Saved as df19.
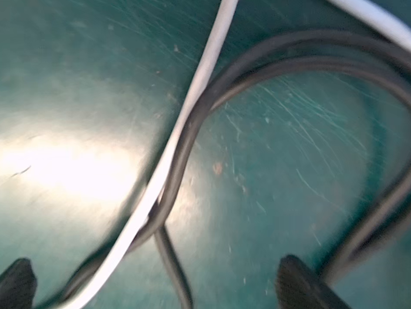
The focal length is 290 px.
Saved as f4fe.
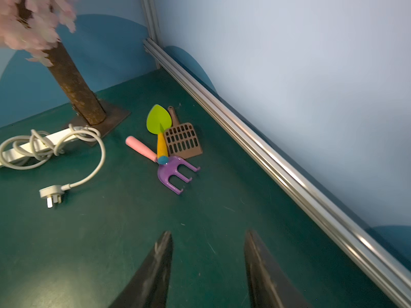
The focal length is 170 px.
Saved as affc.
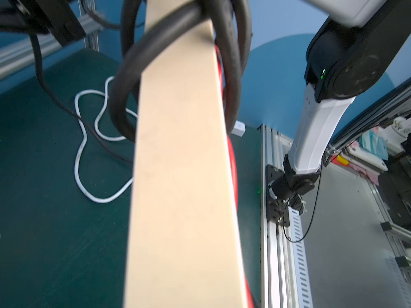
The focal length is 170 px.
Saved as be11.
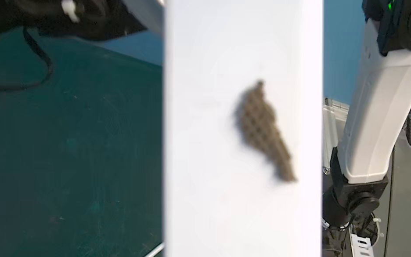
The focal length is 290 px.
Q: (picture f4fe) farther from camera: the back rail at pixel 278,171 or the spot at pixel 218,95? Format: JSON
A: {"value": "spot at pixel 218,95"}
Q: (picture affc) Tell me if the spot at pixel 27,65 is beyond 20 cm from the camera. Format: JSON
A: {"value": true}
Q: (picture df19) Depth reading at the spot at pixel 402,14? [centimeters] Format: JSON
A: {"value_cm": 15.3}
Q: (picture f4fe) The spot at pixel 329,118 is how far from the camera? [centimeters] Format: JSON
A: {"value_cm": 26.6}
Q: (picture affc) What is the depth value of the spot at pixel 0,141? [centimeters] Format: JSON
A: {"value_cm": 31.9}
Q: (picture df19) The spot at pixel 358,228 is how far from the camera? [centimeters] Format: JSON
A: {"value_cm": 19.4}
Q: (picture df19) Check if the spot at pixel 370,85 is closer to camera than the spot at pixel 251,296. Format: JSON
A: {"value": true}
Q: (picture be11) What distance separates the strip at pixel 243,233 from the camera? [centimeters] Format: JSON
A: {"value_cm": 5.2}
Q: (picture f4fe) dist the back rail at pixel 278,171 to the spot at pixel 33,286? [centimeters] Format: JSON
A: {"value_cm": 46.6}
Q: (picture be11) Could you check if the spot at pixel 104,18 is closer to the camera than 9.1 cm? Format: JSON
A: {"value": false}
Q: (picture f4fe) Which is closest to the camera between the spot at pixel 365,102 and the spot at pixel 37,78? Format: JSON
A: {"value": "spot at pixel 365,102"}
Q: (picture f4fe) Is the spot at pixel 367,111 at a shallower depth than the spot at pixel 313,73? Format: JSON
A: {"value": true}
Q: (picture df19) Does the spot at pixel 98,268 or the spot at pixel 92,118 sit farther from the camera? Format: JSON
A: {"value": "spot at pixel 98,268"}
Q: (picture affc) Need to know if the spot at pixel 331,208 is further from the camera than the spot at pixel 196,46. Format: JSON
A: {"value": true}
